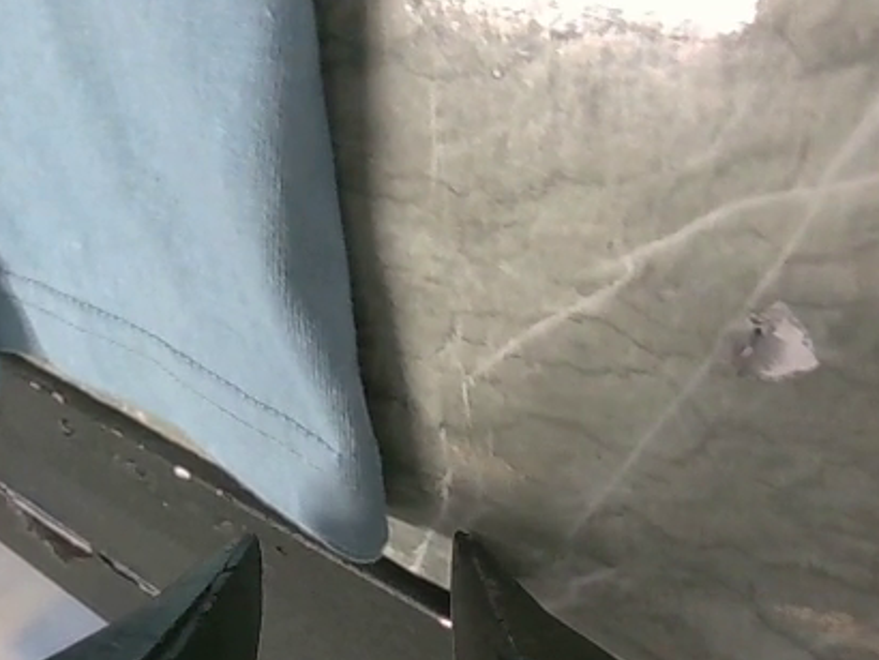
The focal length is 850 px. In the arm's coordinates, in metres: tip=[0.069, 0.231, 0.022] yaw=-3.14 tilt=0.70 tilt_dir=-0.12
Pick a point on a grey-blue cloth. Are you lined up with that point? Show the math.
Grey-blue cloth: at (63, 144)
Where the gripper would land, going straight down: (358, 552)
Offset right in the image ≈ -0.073 m
Offset up in the image ≈ 0.052 m
Image right, in the arm's axes = (cos(yaw), sin(yaw)) = (cos(-3.14), sin(-3.14)) = (-1.000, -0.002)
Image up, in the arm's axes = (-sin(yaw), cos(yaw)) = (0.002, -1.000)
Move = offset right × image right + offset up × image up = -0.073 × (-1.000, -0.002) + 0.052 × (0.002, -1.000) = (0.073, -0.052) m
Goal = tip + move = (0.069, 0.231) + (0.073, -0.052) = (0.142, 0.179) m
Distance to move = √(0.073² + (-0.052)²) = 0.090 m
Lined up (within 0.02 m)? 0.090 ≥ 0.02, so no
